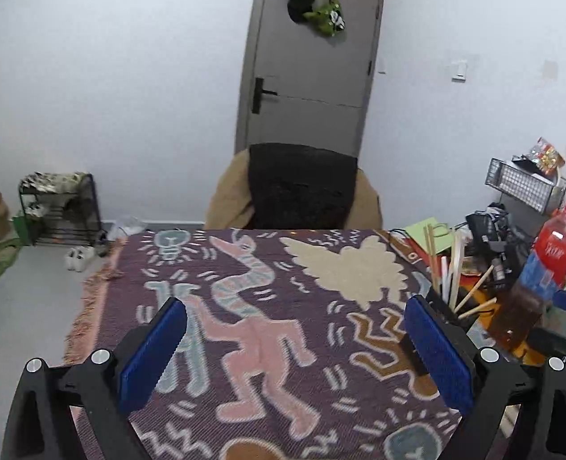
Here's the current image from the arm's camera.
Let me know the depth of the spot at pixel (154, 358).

roughly 0.081 m

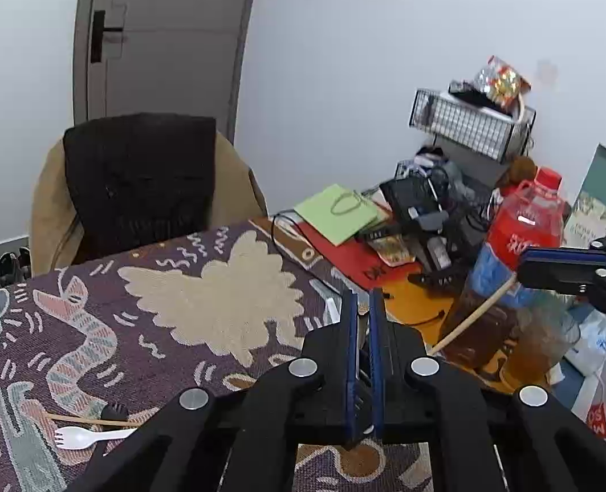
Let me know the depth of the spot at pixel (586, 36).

roughly 0.467 m

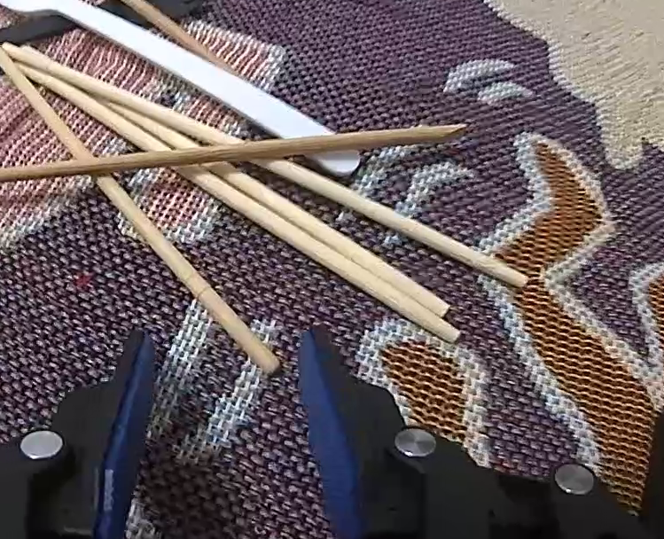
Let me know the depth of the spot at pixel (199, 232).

roughly 0.145 m

